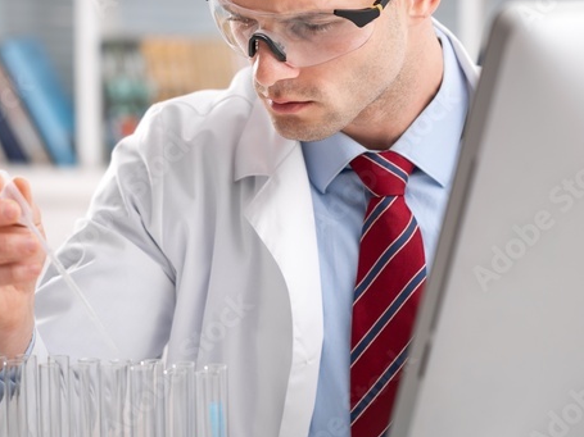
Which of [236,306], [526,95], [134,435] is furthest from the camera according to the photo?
[236,306]

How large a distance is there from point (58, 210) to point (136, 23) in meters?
0.60

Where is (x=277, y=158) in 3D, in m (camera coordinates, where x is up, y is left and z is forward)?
(0.07, 0.02, 1.76)

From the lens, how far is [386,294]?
1692 mm

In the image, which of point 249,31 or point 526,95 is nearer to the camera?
point 526,95

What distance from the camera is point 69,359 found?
125cm

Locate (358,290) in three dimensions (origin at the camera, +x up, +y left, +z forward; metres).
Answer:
(-0.08, -0.08, 1.71)

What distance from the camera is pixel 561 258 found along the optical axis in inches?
38.6

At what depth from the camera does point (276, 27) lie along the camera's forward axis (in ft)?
5.19

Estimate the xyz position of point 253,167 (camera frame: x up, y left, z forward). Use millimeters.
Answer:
(62, 47, 1769)

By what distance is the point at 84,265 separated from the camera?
5.73 feet

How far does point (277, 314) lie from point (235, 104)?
0.30 m

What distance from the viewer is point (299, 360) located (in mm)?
1665

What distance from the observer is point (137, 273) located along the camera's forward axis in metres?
1.77

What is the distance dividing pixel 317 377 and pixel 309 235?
0.17m

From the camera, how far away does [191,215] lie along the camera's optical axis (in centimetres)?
178

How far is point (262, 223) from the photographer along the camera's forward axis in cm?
172

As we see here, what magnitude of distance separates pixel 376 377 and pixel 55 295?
0.38 metres

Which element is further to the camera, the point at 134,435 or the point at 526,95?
the point at 134,435

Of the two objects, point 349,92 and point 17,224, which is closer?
point 17,224

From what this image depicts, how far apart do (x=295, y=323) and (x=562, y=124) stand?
2.50 feet

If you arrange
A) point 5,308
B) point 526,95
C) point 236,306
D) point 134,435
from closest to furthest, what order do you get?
point 526,95 < point 134,435 < point 5,308 < point 236,306

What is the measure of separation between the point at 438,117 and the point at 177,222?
350 mm
